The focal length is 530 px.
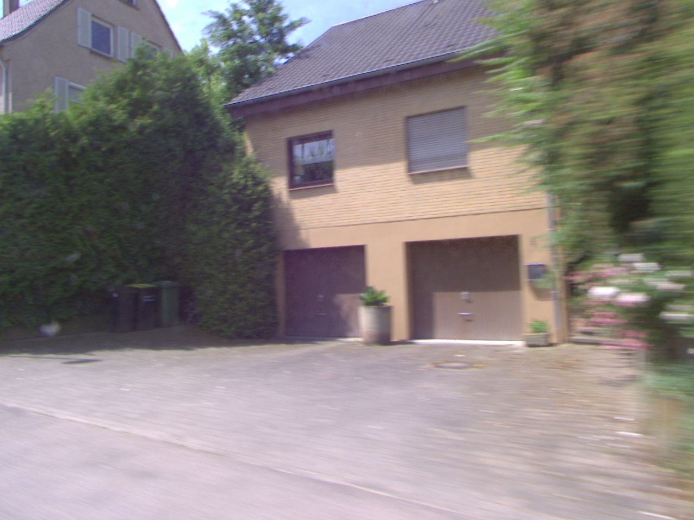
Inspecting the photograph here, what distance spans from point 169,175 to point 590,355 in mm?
9657

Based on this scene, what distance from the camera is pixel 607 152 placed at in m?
4.30

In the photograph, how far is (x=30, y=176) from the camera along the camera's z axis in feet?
34.2

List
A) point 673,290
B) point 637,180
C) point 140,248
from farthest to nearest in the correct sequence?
point 140,248
point 637,180
point 673,290

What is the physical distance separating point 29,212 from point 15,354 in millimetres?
3135

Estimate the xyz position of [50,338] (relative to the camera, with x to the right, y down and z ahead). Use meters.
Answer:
(-5.95, 1.52, 10.44)

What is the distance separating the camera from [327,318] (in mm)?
13172

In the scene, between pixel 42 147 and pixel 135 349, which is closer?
pixel 135 349

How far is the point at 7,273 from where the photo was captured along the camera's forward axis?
9.95m

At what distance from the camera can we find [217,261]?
12379 millimetres

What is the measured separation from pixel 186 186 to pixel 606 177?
37.1ft

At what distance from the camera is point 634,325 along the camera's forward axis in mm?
4723

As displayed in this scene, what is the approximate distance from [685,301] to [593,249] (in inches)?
93.5

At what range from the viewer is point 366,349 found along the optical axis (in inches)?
423

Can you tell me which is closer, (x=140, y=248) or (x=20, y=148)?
(x=20, y=148)

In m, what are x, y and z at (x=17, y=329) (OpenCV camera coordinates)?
(-6.65, 1.35, 10.45)

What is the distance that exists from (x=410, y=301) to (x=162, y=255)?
20.4 feet

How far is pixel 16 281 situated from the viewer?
402 inches

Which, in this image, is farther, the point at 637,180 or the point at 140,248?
the point at 140,248

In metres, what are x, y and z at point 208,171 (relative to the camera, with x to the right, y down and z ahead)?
(-3.55, -2.17, 13.40)

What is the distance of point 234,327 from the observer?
40.1 ft

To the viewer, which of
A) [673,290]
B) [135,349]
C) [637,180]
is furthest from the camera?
[135,349]

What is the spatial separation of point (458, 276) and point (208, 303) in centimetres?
578
